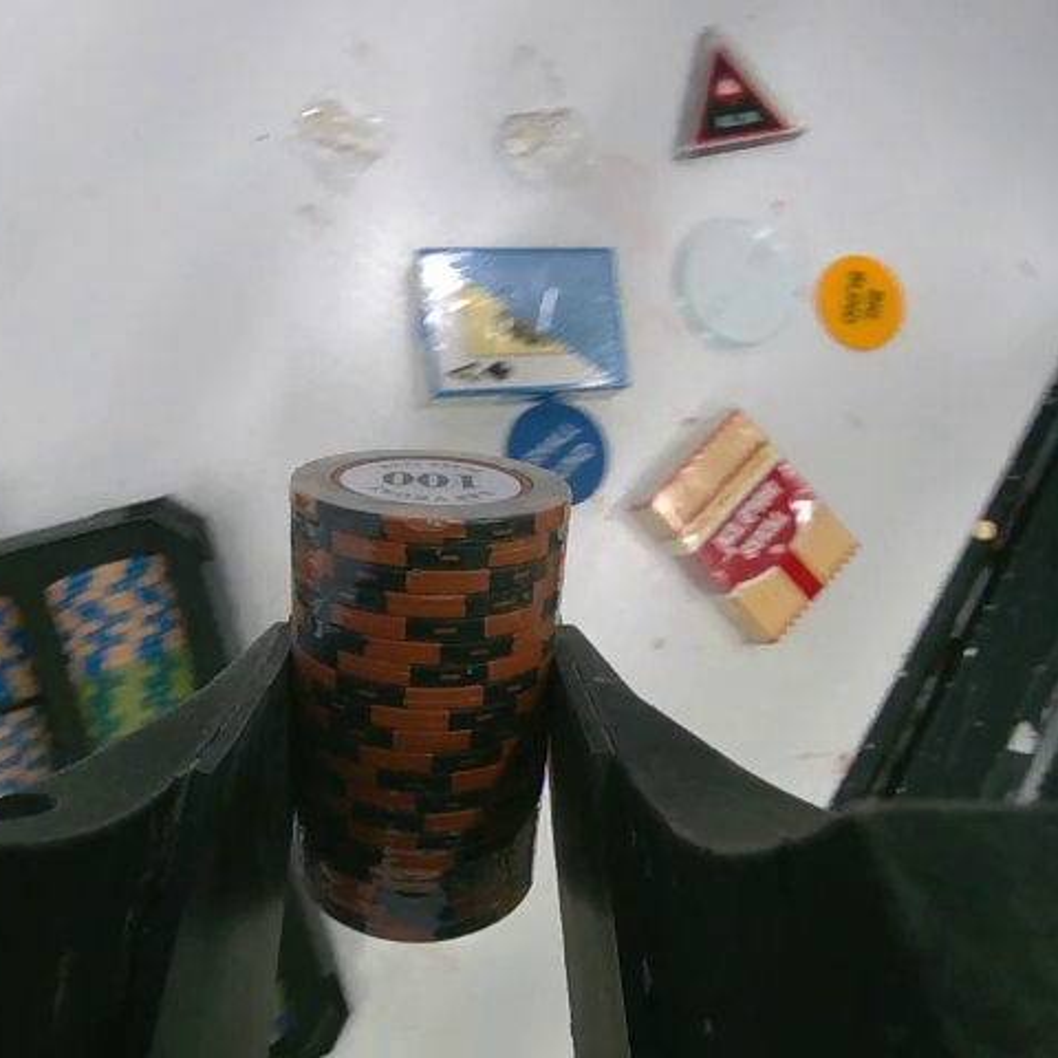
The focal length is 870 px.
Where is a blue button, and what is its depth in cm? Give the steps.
Pixel: (556, 435)
Edge pixels: (521, 416), (603, 473)
Size in pixels = sqrt((603 - 521)**2 + (473 - 416)**2) = 100 px
True size ~ 4.6 cm
Distance = focal length * true size / size in pixels = 870 * 4.6 / 100 = 40.0 cm
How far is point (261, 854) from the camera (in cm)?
10.9
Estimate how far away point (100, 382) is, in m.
0.35
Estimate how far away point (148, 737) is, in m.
0.10
